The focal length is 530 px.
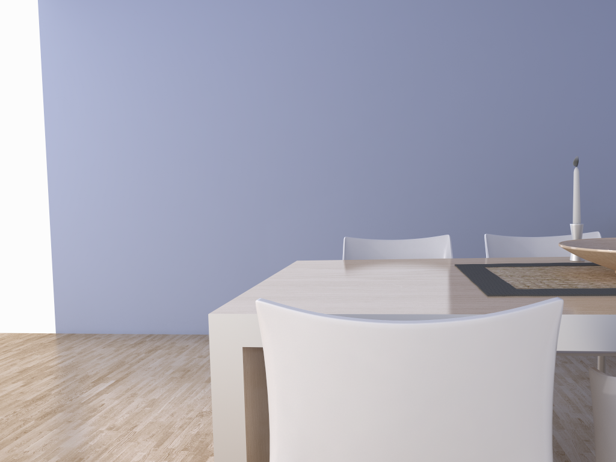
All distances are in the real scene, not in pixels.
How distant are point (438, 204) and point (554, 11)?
4.72 feet

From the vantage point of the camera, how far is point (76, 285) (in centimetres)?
408

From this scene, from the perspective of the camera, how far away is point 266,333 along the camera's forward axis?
31.9 inches

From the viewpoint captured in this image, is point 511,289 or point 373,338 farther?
point 511,289

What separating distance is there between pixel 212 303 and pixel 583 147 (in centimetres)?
275

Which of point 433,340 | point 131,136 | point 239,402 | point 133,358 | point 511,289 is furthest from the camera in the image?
point 131,136

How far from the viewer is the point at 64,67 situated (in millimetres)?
4008

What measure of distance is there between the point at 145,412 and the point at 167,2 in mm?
2861

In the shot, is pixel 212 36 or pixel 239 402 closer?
pixel 239 402

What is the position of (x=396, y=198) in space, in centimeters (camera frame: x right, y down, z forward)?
(61, -22, 367)

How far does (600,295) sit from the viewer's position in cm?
114

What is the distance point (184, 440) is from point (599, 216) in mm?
2890

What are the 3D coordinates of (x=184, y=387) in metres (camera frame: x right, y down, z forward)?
(-0.65, 0.82, 2.78)

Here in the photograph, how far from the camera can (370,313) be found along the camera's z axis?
103 centimetres

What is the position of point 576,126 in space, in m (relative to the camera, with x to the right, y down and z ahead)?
(1.74, -0.68, 3.47)

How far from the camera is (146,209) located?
156 inches

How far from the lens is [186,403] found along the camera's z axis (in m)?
2.56

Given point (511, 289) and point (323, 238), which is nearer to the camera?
point (511, 289)

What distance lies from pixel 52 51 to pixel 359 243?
3102 millimetres

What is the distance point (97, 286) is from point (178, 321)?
69cm

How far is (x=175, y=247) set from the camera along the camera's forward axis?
3.94 meters

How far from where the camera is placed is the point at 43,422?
2377mm

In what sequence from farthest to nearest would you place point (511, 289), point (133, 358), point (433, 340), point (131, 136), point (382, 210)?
point (131, 136) > point (382, 210) > point (133, 358) > point (511, 289) > point (433, 340)
